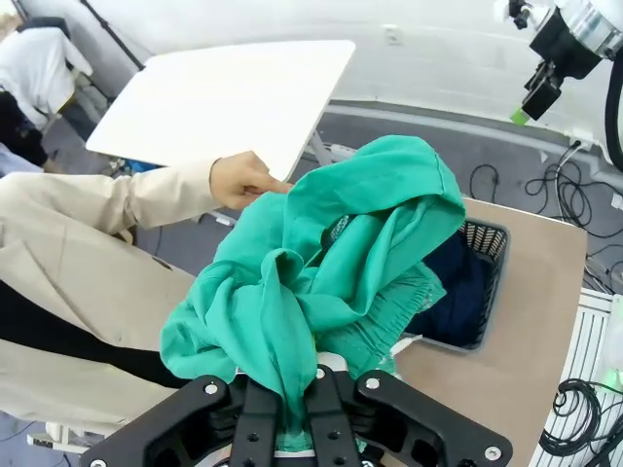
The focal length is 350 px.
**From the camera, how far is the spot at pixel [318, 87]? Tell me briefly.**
About 99.0 cm.

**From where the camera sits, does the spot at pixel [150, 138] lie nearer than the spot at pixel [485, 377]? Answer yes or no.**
no

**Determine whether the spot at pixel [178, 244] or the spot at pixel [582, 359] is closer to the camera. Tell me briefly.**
The spot at pixel [582, 359] is the nearer one.

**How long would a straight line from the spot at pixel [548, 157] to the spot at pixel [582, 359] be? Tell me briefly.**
The distance is about 130.4 cm.

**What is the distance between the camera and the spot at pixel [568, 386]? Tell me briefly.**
Depth: 59.3 cm.

